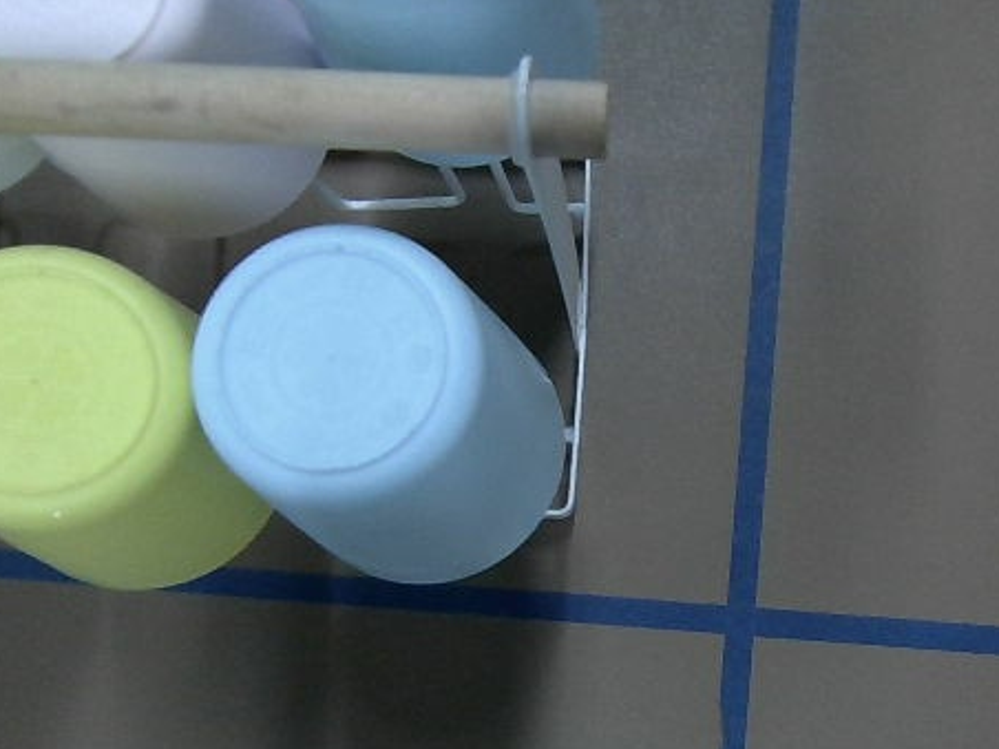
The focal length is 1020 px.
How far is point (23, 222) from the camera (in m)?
0.353
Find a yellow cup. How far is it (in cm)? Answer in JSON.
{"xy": [58, 409], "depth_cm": 19.9}
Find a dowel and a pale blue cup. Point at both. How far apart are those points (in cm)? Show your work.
Dowel: at (246, 107), depth ≈ 18.5 cm
Pale blue cup: at (370, 401), depth ≈ 19.7 cm
Offset in the image plane ≈ 5.5 cm
Depth offset = 19.7 - 18.5 = 1.2 cm
Distance = √(offset in the image plane² + depth offset²) = √(5.5² + 1.2²) = 5.6 cm
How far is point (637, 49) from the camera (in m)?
0.364
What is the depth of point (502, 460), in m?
0.227
